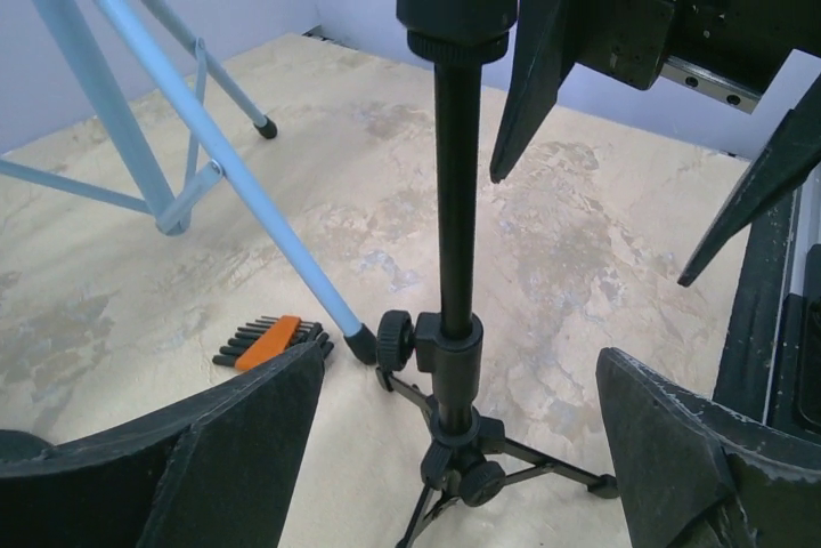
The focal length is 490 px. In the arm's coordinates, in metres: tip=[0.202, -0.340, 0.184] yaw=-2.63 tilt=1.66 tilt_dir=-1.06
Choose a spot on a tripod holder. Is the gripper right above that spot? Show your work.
Tripod holder: at (457, 29)
Going straight down, the gripper lands at: (460, 488)
Gap right in the picture: about 0.000 m
Gap up in the picture: about 0.007 m
Picture right, in the arm's axes = (cos(yaw), sin(yaw)) = (cos(-2.63), sin(-2.63)) = (-0.872, -0.490)
Picture up, in the arm's axes = (-sin(yaw), cos(yaw)) = (0.490, -0.872)
Move = gap right * picture right + gap up * picture up = 0.000 * (-0.872, -0.490) + 0.007 * (0.490, -0.872) = (0.003, -0.006) m
Target = tip + move = (0.202, -0.340) + (0.003, -0.006) = (0.205, -0.346) m
Distance to move = sqrt(0.003^2 + (-0.006)^2) = 0.007 m
Lined up (within 0.02 m)? 0.007 < 0.02, so yes
